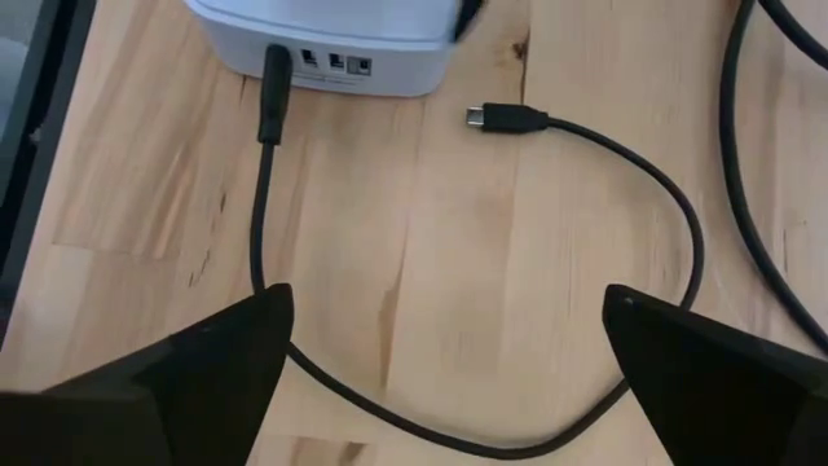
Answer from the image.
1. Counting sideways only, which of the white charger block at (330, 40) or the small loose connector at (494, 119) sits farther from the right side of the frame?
the white charger block
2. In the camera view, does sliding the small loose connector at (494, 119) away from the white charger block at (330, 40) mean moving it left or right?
right
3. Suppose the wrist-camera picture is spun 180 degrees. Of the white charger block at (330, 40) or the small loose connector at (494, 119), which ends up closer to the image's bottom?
the white charger block
